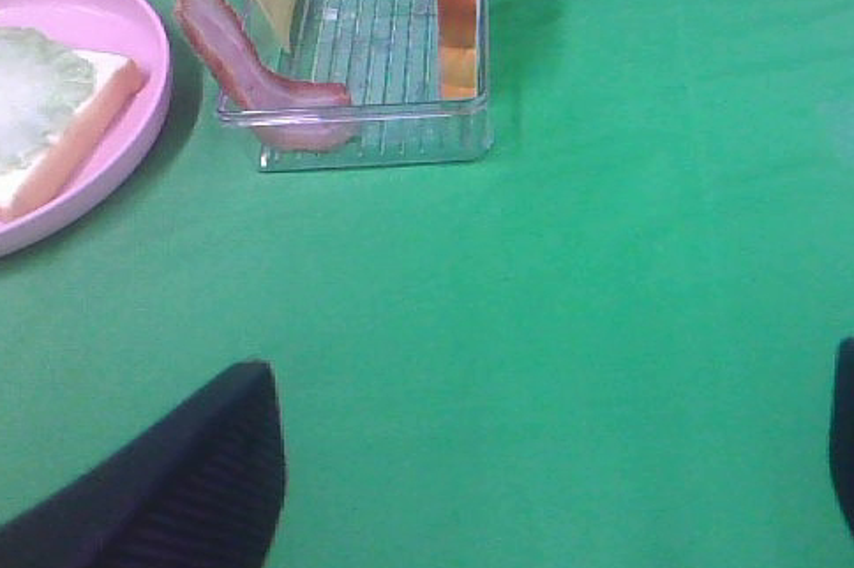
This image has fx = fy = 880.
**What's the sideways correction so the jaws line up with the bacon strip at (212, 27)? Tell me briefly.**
My estimate is 0.152 metres to the left.

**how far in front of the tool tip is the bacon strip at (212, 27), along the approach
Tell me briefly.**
Roughly 0.326 metres.

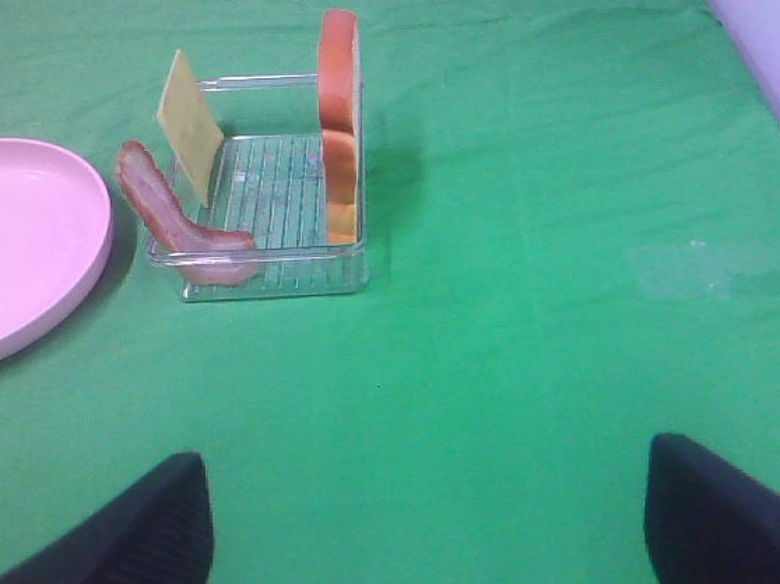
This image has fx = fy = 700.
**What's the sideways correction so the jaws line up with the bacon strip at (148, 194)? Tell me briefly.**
My estimate is 0.157 metres to the left.

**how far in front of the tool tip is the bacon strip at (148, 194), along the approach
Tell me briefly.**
Roughly 0.326 metres.

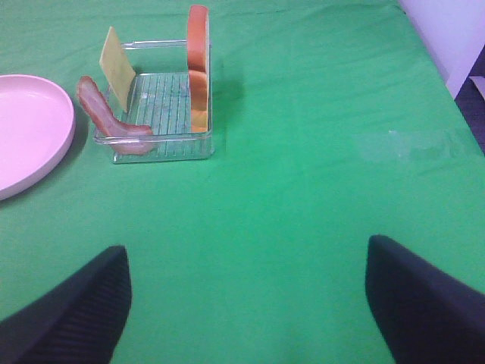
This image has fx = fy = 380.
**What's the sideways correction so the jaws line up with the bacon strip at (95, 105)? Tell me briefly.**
My estimate is 0.158 metres to the left.

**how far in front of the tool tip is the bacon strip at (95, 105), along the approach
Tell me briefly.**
Roughly 0.325 metres.

